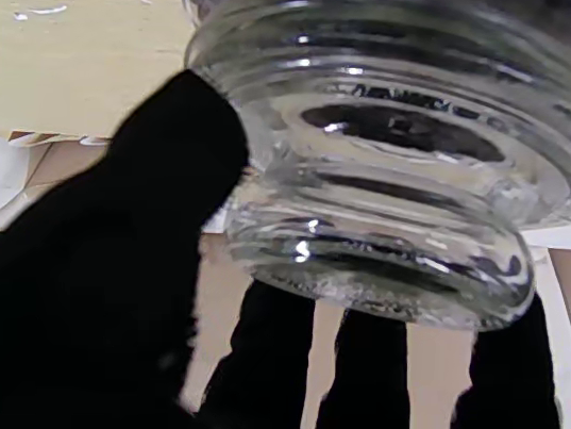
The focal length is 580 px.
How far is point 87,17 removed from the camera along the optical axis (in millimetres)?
426

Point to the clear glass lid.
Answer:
(387, 267)

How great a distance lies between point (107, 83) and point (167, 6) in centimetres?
17.7

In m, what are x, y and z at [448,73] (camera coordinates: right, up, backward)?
(0.025, 0.021, -0.085)

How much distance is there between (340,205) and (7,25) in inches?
18.18

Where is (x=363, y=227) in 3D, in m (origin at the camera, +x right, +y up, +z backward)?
(0.014, -0.002, -0.104)

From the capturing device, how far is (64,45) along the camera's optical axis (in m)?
0.484

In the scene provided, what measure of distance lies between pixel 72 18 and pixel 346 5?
399 mm

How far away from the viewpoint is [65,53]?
498 millimetres

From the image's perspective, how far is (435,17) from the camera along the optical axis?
8.3 cm

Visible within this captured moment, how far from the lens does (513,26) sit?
83 millimetres

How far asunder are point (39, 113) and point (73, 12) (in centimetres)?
27.9

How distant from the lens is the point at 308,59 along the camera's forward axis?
0.300ft

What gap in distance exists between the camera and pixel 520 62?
84mm

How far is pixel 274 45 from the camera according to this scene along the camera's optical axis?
95 millimetres
